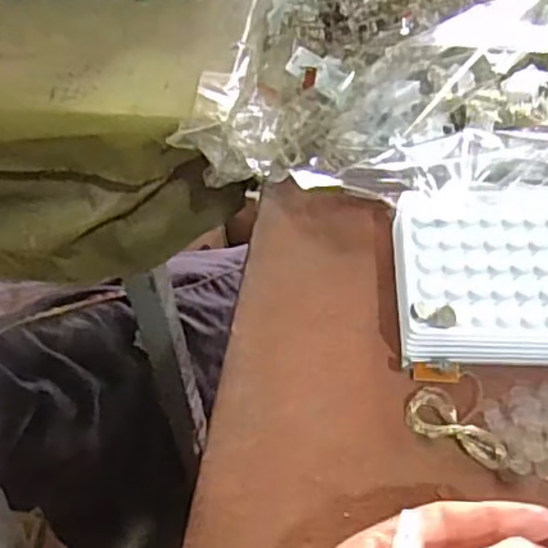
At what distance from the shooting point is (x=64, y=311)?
823 mm

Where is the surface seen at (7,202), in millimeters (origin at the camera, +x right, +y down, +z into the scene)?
(-193, -52, 527)

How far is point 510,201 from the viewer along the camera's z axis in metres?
0.401

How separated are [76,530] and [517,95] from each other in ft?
2.169

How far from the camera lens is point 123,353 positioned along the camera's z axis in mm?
813

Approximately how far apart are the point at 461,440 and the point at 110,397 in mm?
549

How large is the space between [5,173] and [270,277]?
20.9 centimetres

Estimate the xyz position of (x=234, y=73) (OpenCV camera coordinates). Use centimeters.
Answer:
(-2.6, -13.0, 47.1)

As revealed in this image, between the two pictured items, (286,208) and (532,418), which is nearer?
(532,418)

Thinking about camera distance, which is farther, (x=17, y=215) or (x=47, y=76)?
(x=17, y=215)

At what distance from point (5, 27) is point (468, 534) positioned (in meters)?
0.450

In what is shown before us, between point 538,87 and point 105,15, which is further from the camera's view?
point 105,15

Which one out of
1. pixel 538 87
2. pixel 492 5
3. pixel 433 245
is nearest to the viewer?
pixel 433 245

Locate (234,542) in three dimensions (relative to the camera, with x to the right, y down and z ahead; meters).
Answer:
(-0.017, 0.116, 0.317)

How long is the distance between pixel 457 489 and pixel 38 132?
1.056ft

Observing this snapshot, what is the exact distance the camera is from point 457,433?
34.1cm

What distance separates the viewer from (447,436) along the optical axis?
1.118 ft

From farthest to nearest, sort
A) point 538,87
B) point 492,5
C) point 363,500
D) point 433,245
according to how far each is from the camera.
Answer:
point 492,5, point 538,87, point 433,245, point 363,500

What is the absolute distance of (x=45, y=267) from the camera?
56.1cm

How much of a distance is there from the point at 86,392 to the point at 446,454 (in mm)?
555

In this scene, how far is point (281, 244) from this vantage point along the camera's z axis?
16.76 inches

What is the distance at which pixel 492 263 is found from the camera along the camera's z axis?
14.73 inches

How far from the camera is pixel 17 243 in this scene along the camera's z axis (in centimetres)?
55.4
